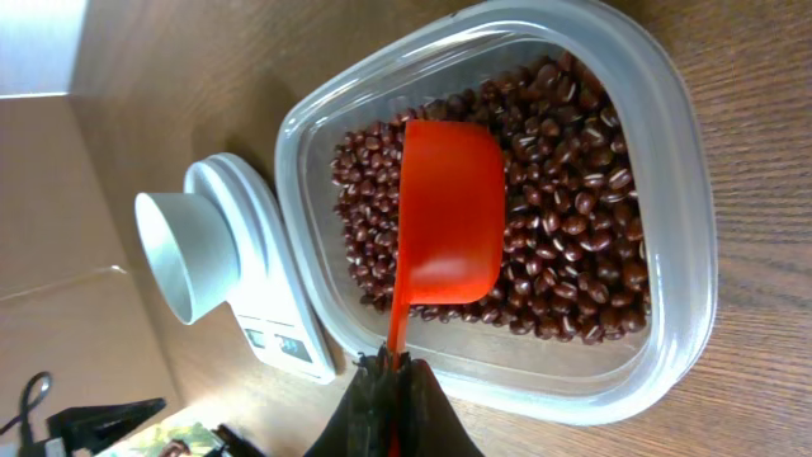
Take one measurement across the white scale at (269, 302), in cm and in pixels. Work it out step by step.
True size ≈ 22.1 cm
Edge pixels: (213, 155), (302, 376)
Apparent size = sqrt((302 - 213)^2 + (376 - 155)^2) = 238 px
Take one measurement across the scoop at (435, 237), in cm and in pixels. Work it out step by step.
True size ≈ 3.0 cm
Edge pixels: (398, 235), (502, 243)
Apparent size = sqrt((502 - 398)^2 + (243 - 235)^2) = 104 px
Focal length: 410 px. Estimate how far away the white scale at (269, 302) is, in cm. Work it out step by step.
Distance = focal length * true size / apparent size = 410 * 22.1 / 238 = 38.1 cm
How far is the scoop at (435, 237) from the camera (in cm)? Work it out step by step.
Distance = focal length * true size / apparent size = 410 * 3.0 / 104 = 11.8 cm
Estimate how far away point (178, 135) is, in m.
0.494
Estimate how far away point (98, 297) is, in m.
0.988
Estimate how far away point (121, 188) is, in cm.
82.1
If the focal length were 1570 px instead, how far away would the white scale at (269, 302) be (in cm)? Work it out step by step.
Distance = focal length * true size / apparent size = 1570 * 22.1 / 238 = 145.8 cm
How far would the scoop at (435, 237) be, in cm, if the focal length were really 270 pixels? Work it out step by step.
Distance = focal length * true size / apparent size = 270 * 3.0 / 104 = 7.8 cm
